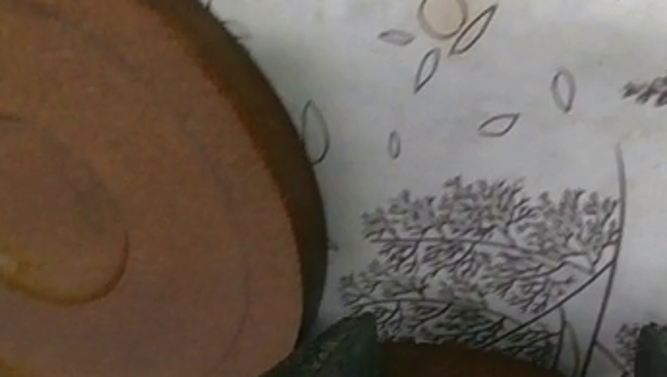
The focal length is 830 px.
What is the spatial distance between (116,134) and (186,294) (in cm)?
3.3

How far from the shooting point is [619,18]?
11.6 cm

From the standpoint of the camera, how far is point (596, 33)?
4.67 inches

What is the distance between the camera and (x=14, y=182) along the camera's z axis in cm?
16.7

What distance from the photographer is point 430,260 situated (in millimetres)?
150

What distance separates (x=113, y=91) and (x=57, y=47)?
0.034 feet

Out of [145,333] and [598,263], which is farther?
[145,333]

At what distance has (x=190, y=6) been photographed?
139 mm

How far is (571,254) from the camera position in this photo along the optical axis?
0.14 meters

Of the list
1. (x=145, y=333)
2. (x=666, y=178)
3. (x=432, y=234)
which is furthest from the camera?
(x=145, y=333)

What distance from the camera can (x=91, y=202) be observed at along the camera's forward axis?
6.39 inches

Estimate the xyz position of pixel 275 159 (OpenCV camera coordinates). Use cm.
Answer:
(-0.9, -0.5, 14.2)

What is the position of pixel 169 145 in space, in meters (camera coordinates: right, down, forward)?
(-0.026, -0.007, 0.146)

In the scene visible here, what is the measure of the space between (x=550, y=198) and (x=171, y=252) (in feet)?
0.23

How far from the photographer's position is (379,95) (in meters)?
0.14

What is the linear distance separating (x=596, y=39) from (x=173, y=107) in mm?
67

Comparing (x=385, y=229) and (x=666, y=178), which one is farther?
(x=385, y=229)

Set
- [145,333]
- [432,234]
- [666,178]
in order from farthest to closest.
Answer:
[145,333] → [432,234] → [666,178]

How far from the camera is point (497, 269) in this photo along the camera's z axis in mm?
145

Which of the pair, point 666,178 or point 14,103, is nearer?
point 666,178

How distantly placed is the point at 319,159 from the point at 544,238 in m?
0.04

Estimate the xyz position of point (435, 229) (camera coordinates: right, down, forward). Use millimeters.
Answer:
(18, 7, 146)

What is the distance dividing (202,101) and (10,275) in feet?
0.22
